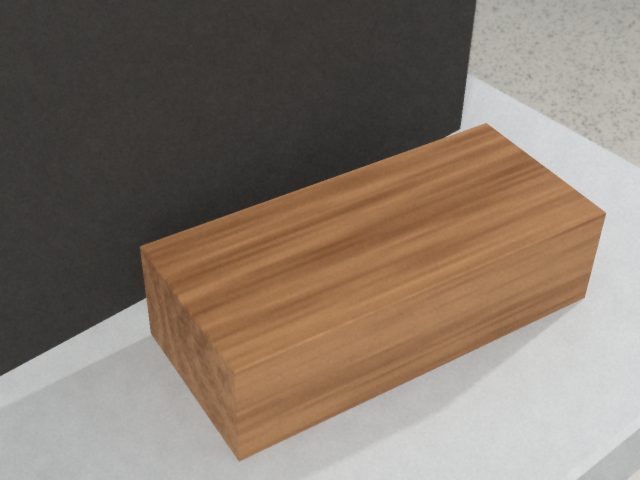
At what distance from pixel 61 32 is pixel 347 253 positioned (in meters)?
0.094

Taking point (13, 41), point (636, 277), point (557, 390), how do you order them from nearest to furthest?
point (13, 41)
point (557, 390)
point (636, 277)

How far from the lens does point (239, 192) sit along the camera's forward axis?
318 mm

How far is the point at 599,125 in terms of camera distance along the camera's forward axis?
1.861 meters

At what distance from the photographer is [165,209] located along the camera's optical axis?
299 millimetres

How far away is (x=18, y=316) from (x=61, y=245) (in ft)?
0.077

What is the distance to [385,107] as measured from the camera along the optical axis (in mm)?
348

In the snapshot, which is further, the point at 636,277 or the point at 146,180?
the point at 636,277

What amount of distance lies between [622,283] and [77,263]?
6.66 inches

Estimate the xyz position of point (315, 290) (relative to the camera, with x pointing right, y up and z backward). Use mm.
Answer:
(-1, -13, -265)

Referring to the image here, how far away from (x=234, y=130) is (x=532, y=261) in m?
0.096

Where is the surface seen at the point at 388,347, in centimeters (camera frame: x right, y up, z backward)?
(1.8, -2.9, -27.2)

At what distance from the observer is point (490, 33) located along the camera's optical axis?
6.975 ft

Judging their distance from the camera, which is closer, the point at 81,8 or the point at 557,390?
the point at 81,8

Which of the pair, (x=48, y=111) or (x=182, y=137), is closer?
(x=48, y=111)

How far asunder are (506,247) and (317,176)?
0.084 metres

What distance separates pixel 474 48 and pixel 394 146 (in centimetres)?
177.4

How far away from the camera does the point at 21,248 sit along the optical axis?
268 mm

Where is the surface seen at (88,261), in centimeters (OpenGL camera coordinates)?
(-6.6, -0.6, -28.7)

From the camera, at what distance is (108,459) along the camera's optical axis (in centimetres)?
26.4

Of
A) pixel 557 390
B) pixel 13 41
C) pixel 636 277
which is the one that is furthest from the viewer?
pixel 636 277

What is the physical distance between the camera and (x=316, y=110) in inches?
12.74

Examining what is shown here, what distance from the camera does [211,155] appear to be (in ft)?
0.986
